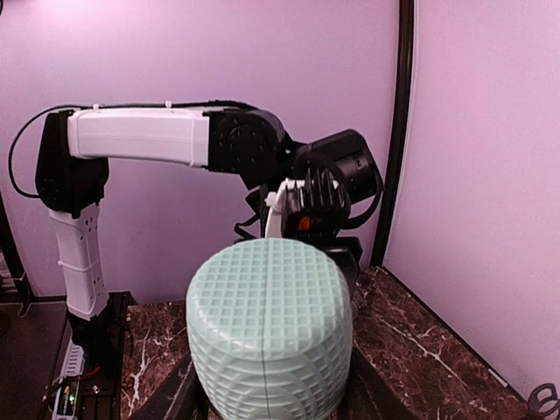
> what depth is point (150,245) at
65.8 centimetres
> Checking: how far is point (324,308) from my camera right now?
6.2 centimetres
> How far does the camera sit from point (86,244)?
36.2 centimetres
> Depth of point (147,91) from the viewer?
53.4 centimetres
> Does point (294,291) fall at a range of less than 16 centimetres from the camera? Return a boolean.
True
> how far is point (294,291) from point (493,384) in real life
65.7 centimetres
> Point (493,384) is how far from the camera?
41.8 centimetres
